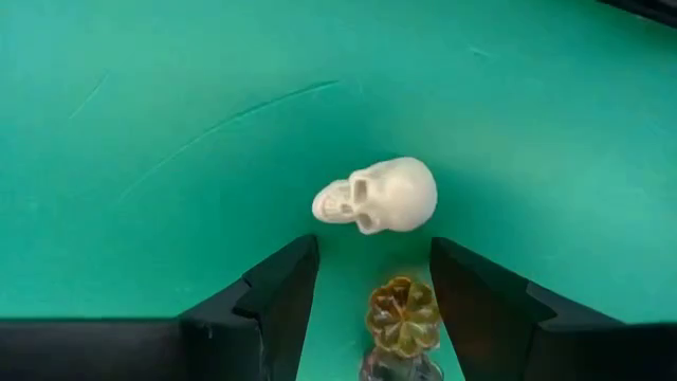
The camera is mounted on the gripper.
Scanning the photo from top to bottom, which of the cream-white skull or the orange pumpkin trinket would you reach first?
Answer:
the cream-white skull
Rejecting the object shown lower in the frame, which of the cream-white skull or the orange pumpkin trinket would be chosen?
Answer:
the cream-white skull
